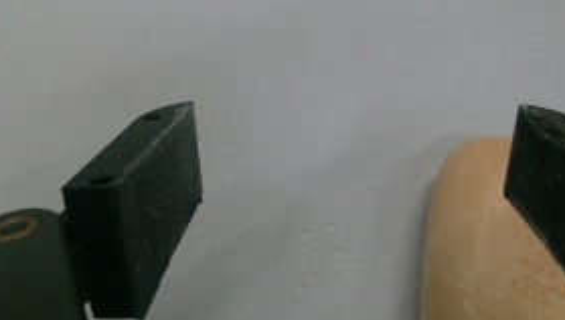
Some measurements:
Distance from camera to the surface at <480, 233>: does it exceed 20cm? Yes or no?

No.

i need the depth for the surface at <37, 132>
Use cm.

The surface at <37, 132> sits about 16.0cm away.

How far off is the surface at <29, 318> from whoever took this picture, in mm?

57mm.

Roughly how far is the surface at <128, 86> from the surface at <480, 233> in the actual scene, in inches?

Just about 5.3in.

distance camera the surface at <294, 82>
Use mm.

It's roughly 176mm from the lens.

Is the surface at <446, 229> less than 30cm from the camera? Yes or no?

Yes.

